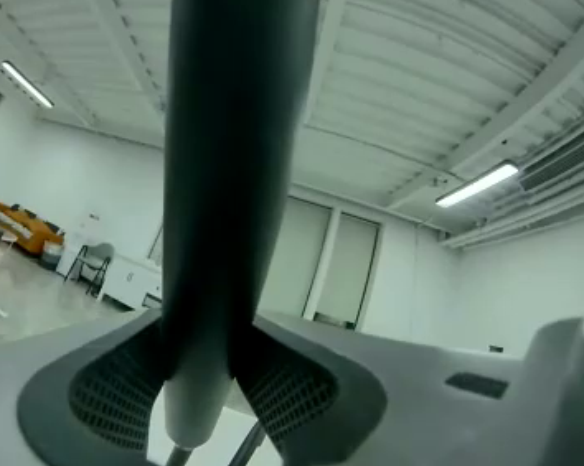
point [86, 137] depth (feet):
11.3
distance camera to the dark handle at [228, 178] (feet):
0.2
point [43, 25] observed depth (feet):
4.1
camera distance point [142, 55] minus point [388, 46] (feet):
0.9
camera depth of point [405, 125] (feet):
8.1
distance camera to point [104, 86] (feet):
8.0
